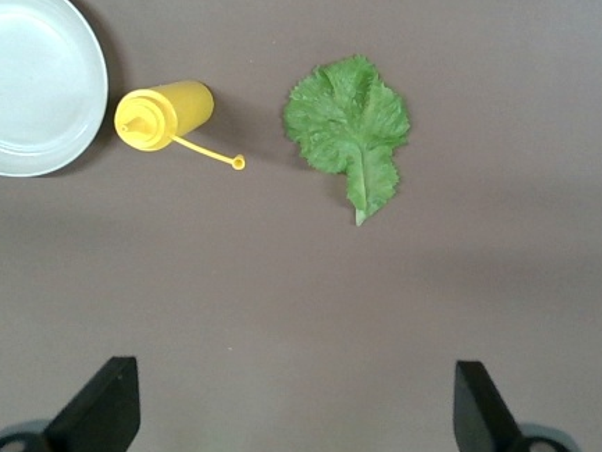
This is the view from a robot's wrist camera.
<question>What's the actual width across the green lettuce leaf at (348, 123), in centimetres?</question>
<answer>10.9 cm.</answer>
<question>What's the distance from my viewpoint to the yellow squeeze bottle at (153, 118), in centimetres?</question>
<answer>39.9 cm.</answer>
<question>what is distance between the green lettuce leaf at (348, 123) and the yellow squeeze bottle at (153, 118)
In centimetres, please.</question>
<answer>19.8 cm.</answer>
